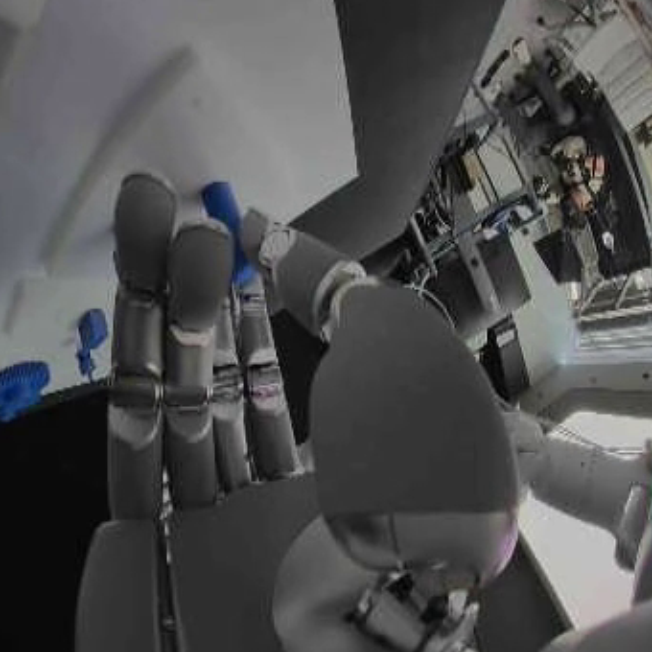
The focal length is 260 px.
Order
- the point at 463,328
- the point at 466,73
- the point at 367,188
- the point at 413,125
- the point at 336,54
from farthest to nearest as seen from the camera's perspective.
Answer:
1. the point at 463,328
2. the point at 367,188
3. the point at 413,125
4. the point at 466,73
5. the point at 336,54

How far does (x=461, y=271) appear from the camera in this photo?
111.4 centimetres

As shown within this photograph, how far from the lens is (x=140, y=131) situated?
0.221 feet

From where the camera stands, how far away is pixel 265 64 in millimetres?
78

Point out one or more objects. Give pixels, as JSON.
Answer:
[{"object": "blue gear", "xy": [20, 384]}]

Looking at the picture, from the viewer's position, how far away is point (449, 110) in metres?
0.179

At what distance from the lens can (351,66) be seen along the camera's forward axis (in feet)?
0.340

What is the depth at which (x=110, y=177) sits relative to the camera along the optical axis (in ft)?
0.237

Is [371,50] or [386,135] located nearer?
[371,50]

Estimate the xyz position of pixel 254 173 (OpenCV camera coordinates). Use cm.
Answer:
(-3.9, -7.0, 13.2)

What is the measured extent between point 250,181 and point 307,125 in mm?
42

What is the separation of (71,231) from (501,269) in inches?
53.57

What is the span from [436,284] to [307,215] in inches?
43.45

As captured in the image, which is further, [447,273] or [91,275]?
[447,273]

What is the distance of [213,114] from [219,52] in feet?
0.076

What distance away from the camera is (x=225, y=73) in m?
0.071

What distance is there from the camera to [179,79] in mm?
62

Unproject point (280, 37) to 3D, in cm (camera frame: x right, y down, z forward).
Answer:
(-1.4, -8.5, 7.1)
